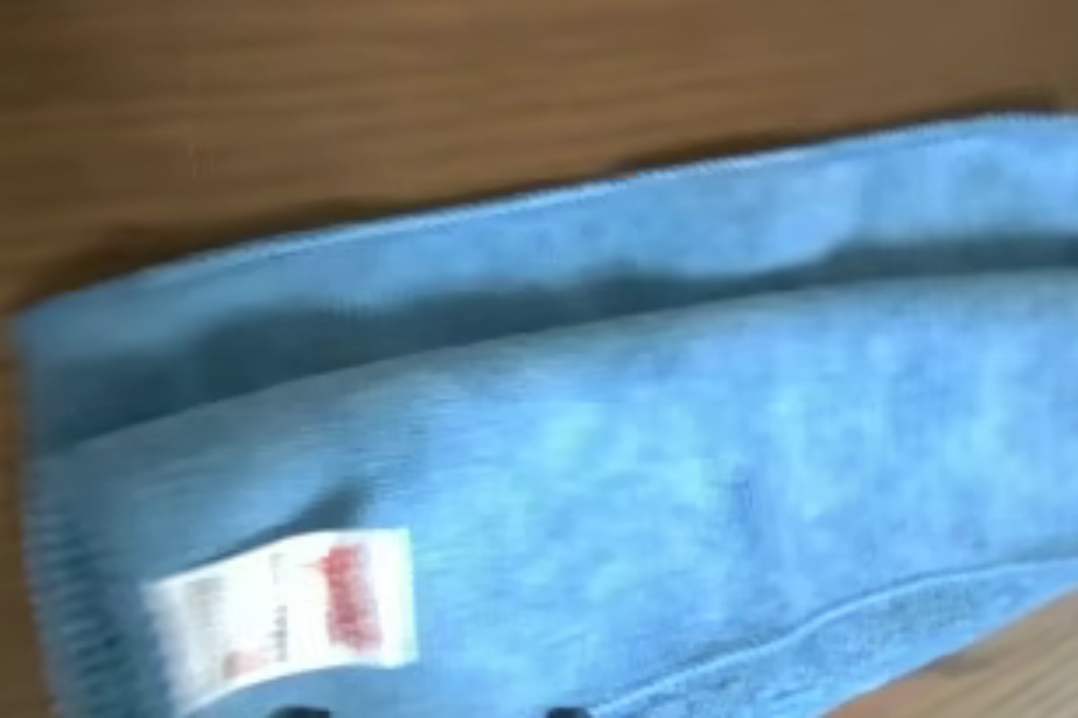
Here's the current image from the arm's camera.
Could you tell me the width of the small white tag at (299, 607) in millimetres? 21 mm
